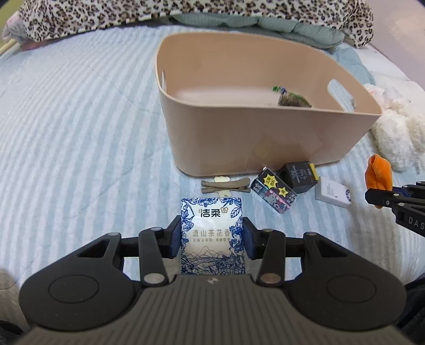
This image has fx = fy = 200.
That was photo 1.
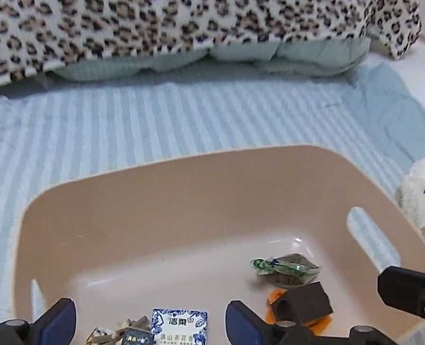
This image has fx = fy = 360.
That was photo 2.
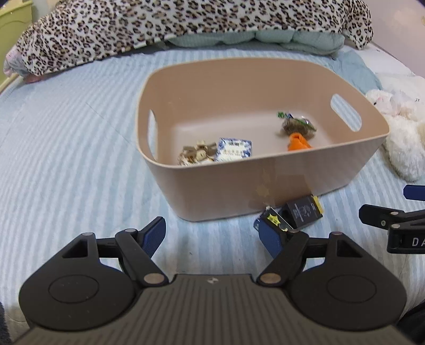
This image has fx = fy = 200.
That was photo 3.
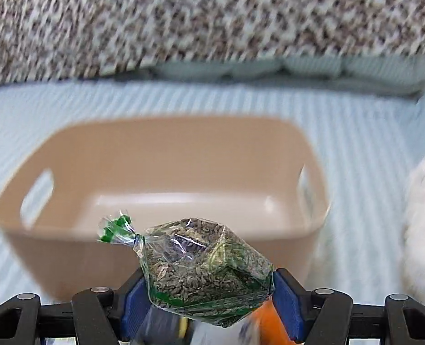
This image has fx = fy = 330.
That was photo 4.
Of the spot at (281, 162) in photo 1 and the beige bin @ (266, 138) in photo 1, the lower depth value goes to the beige bin @ (266, 138) in photo 1.
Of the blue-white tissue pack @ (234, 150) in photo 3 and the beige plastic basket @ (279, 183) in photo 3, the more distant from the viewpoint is the blue-white tissue pack.
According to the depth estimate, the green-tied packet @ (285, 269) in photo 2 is 30.2 cm from the camera.
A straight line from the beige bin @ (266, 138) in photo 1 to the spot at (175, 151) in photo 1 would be 9.1 cm long.
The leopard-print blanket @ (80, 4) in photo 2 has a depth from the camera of 48.3 cm.
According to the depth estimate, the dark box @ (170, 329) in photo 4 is 25.3 cm from the camera.
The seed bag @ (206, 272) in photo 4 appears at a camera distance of 11.2 cm.
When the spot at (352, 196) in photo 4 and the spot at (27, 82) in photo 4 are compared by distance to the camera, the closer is the spot at (352, 196) in photo 4.
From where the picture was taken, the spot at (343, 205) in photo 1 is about 23.1 cm away.
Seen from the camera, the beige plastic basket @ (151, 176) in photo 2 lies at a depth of 28.6 cm.
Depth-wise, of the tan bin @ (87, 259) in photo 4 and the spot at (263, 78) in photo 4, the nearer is the tan bin @ (87, 259) in photo 4.
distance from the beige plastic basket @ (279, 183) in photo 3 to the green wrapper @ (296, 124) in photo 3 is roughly 15.4 cm
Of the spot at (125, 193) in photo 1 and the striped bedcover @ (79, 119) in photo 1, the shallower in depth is the spot at (125, 193) in photo 1.
